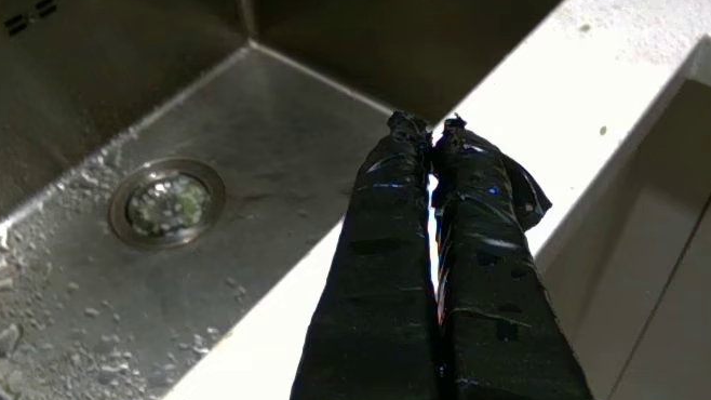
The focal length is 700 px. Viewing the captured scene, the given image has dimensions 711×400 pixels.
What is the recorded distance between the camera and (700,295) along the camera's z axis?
2.237ft

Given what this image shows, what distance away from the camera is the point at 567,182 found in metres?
0.421

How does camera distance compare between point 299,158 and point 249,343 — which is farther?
point 299,158

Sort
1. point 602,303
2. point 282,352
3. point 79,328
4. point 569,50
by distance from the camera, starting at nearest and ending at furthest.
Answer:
point 282,352 → point 569,50 → point 79,328 → point 602,303

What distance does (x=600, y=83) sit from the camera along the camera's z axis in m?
0.472

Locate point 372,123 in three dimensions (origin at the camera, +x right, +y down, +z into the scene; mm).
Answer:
(18, -83, 756)

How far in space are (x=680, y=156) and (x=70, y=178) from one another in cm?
58.7

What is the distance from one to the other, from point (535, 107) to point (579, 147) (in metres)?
0.044

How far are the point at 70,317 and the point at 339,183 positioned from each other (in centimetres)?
28.0

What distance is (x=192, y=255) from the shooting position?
0.665 metres

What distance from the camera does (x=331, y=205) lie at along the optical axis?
68.7cm

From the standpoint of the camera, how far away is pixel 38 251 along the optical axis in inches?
26.80

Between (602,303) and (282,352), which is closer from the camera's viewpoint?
(282,352)

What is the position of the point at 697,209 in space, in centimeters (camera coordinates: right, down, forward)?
(30.3, 0.8, 61.9)

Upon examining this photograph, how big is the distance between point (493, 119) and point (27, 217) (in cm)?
49.0

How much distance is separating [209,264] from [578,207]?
1.195ft

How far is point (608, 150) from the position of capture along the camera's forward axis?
43.3 cm

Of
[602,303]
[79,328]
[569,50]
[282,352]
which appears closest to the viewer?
[282,352]

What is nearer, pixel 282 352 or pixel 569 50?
pixel 282 352

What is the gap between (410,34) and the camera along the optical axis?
69.4 cm

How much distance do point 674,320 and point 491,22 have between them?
0.369m

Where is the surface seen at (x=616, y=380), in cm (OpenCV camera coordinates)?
(33.0, 22.6, 88.4)

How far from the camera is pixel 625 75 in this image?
475mm
